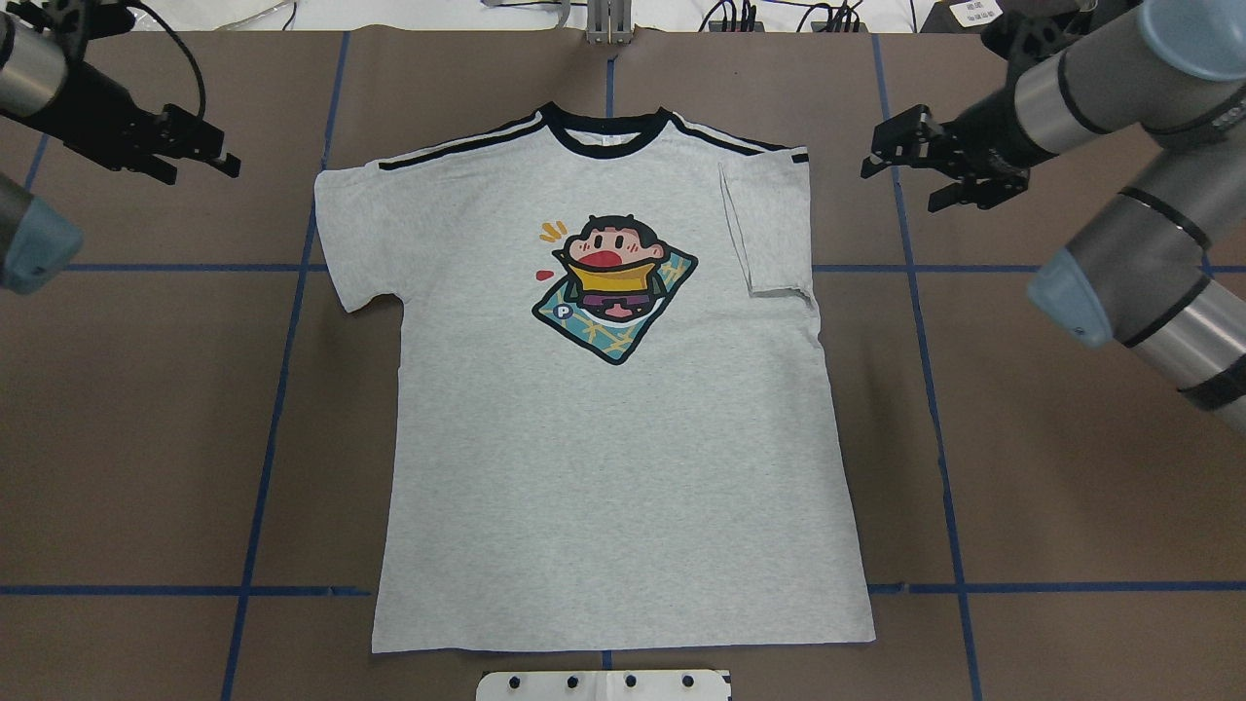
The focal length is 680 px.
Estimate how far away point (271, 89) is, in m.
0.991
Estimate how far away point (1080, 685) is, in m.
0.731
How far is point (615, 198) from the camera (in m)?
0.935
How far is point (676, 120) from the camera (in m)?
0.977
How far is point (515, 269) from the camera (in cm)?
89.6
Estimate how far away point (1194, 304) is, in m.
0.500
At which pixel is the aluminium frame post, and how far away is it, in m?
(608, 21), 0.991 m
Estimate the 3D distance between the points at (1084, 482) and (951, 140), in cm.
46.5
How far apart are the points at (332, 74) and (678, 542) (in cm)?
82.8
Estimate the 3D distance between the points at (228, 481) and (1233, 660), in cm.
113.9
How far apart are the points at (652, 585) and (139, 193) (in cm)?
85.9
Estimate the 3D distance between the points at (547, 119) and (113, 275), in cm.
61.0
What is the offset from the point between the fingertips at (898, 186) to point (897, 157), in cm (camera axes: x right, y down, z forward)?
-2.9, -1.3, -6.6
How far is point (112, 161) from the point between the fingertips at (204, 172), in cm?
8.3
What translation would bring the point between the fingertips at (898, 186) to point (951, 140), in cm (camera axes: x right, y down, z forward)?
0.4, -1.5, -11.1
